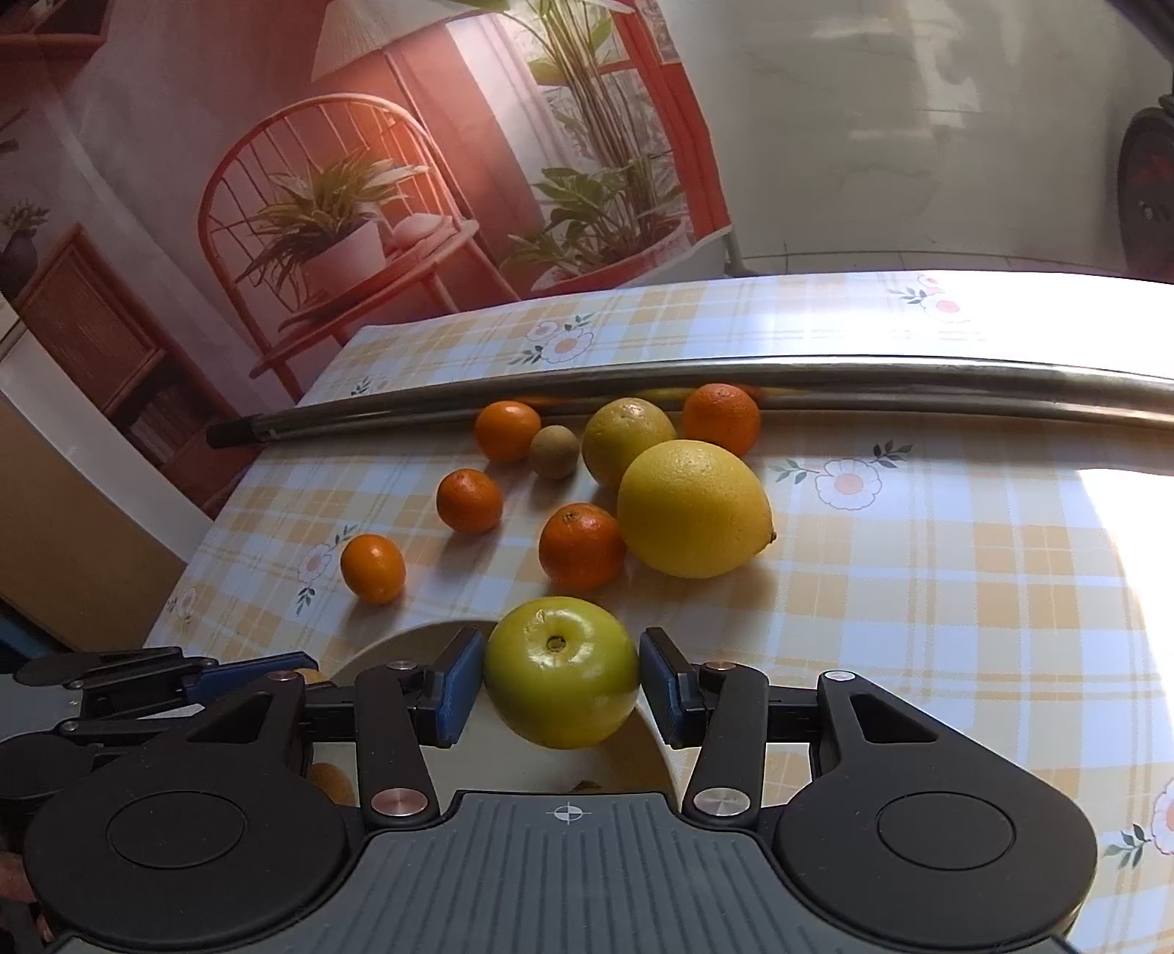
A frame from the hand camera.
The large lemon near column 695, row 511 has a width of 6cm.
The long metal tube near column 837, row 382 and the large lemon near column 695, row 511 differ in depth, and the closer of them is the large lemon.
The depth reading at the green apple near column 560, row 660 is 12cm.
